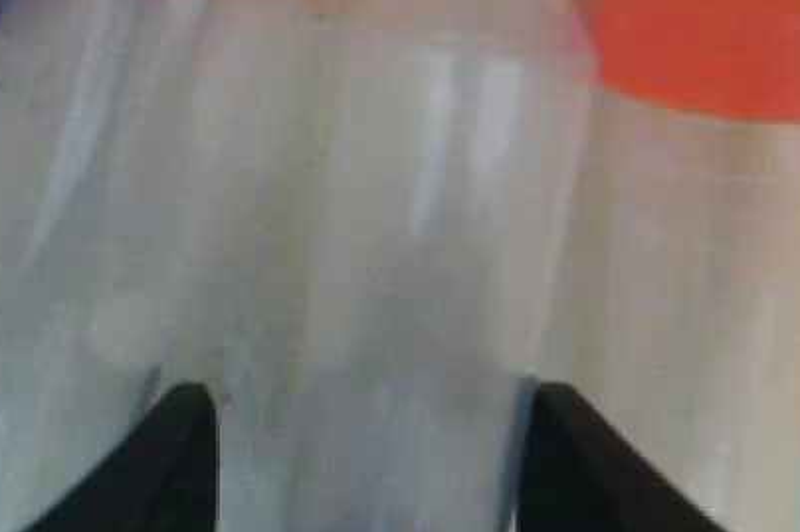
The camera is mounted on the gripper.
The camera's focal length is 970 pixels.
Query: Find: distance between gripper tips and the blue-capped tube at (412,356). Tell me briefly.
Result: The straight-line distance between the gripper tips and the blue-capped tube at (412,356) is 1.5 centimeters.
